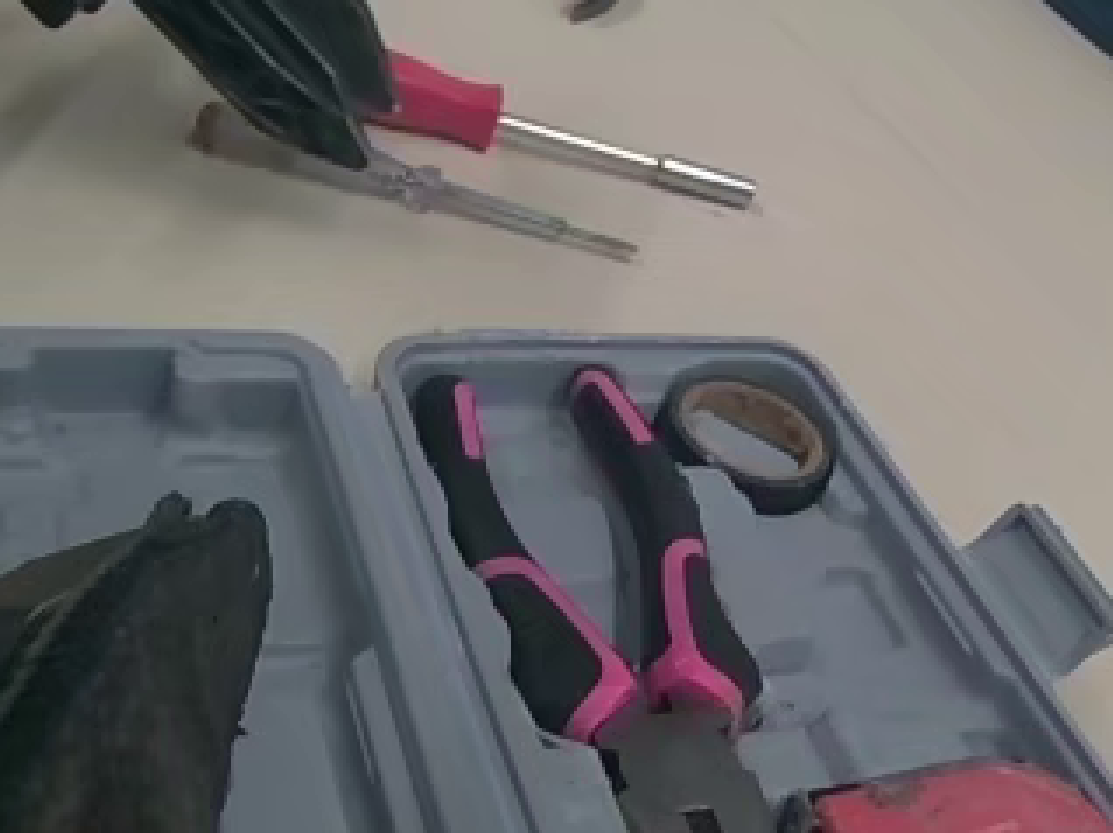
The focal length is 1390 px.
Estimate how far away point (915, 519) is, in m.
0.342
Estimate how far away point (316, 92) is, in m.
0.372
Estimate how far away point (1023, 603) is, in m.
0.323
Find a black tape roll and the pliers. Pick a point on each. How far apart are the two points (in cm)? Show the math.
Black tape roll: pixel (771, 428), depth ≈ 35.5 cm
Pliers: pixel (663, 722), depth ≈ 25.8 cm
Difference in the image plane ≈ 6.0 cm
Depth difference = 35.5 − 25.8 = 9.7 cm
Straight-line distance = √(difference in the image plane² + depth difference²) = √(6.0² + 9.7²) = 11.4 cm
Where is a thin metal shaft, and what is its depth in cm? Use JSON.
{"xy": [670, 173], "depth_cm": 46.5}
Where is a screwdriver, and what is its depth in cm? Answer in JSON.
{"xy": [453, 110], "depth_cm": 44.1}
